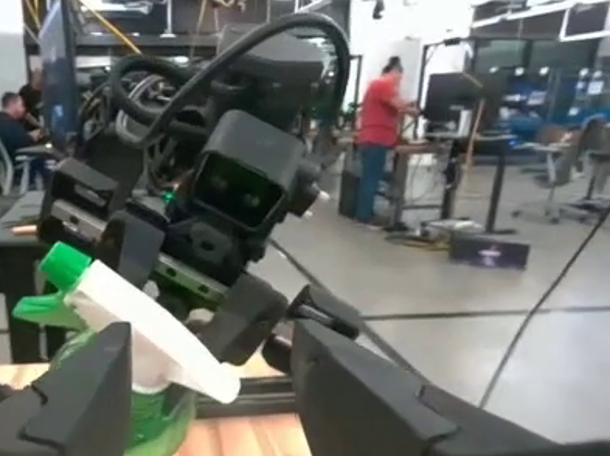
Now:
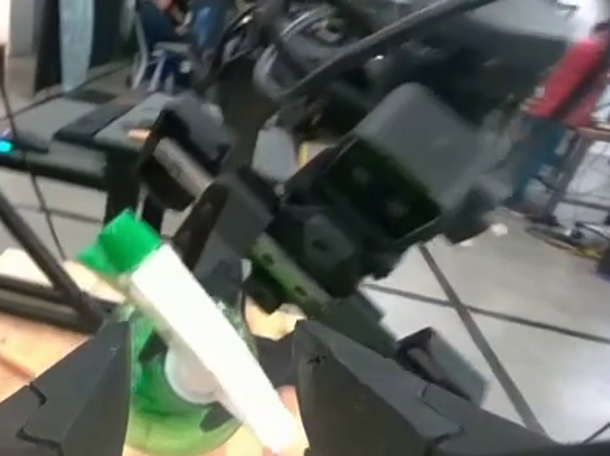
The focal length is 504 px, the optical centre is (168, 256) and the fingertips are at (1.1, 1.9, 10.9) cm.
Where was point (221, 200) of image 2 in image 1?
[120, 231]
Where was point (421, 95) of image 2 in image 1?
[240, 115]
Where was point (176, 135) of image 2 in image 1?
[66, 195]
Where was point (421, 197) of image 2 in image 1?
[265, 185]
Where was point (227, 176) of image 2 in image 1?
[118, 212]
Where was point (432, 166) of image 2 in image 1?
[266, 160]
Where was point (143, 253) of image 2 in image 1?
[82, 266]
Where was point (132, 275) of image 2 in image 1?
[77, 288]
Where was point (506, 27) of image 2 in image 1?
[275, 60]
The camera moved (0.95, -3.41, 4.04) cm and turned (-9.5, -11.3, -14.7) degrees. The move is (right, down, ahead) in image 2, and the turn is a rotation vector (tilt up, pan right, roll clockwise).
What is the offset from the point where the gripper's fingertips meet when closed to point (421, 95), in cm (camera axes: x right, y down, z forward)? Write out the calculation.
Match in image 1: (240, 115)
Lens distortion: small
With the camera's turn undone = (240, 115) rotated by (9.5, 11.3, 14.7) degrees = (403, 49)
Shift in y = 49 − 95 = -46 px
Pixels from centre = 49 − 256 = -207 px
Depth = (focal length × move down − pixels from centre × move ahead) / shift = (504 × (-3.41) − (-207) × 4.04) / (-46) = (-1718.64 − (-836.28)) / (-46) = -882.36 / (-46) = 19.2 cm
Right of the camera = (x − centre x) × depth / focal length = (421 − 168) × 19.2 / 504 = 9.6 cm
Down from the camera = (y − centre y) × depth / focal length = (95 − 256) × 19.2 / 504 = -6.1 cm
From the fingertips = (right, down, depth) − fingertips = (9.6, -6.1, 19.2) − (1.1, 1.9, 10.9) = (8.5, -8.0, 8.3) cm
If I closed now, would that point be between the fingertips? no
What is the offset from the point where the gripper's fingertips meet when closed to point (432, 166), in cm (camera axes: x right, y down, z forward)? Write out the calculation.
Match in image 1: (266, 160)
Lens distortion: small
With the camera's turn undone = (266, 160) rotated by (9.5, 11.3, 14.7) degrees = (417, 106)
Shift in y = 106 − 166 = -60 px
Pixels from centre = 106 − 256 = -150 px
Depth = (focal length × move down − pixels from centre × move ahead) / shift = (504 × (-3.41) − (-150) × 4.04) / (-60) = (-1718.64 − (-606)) / (-60) = -1112.64 / (-60) = 18.5 cm
Right of the camera = (x − centre x) × depth / focal length = (432 − 168) × 18.5 / 504 = 9.7 cm
Down from the camera = (y − centre y) × depth / focal length = (166 − 256) × 18.5 / 504 = -3.3 cm
From the fingertips = (right, down, depth) − fingertips = (9.7, -3.3, 18.5) − (1.1, 1.9, 10.9) = (8.6, -5.2, 7.6) cm
If I closed now, would that point be between the fingertips? no
